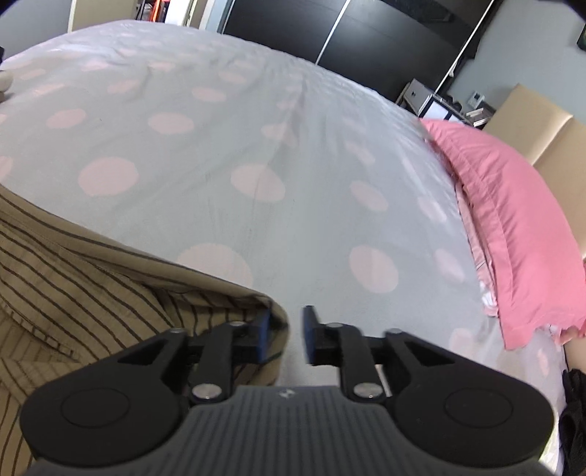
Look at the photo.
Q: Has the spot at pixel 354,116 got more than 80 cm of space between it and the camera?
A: No
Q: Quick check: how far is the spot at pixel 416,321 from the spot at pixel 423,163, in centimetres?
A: Approx. 52.0 cm
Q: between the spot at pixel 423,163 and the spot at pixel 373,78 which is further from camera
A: The spot at pixel 373,78
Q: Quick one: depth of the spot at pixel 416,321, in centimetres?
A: Approx. 28.7 cm
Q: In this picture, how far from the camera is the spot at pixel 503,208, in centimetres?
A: Approx. 46.3 cm
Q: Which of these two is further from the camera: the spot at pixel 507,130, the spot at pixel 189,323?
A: The spot at pixel 507,130
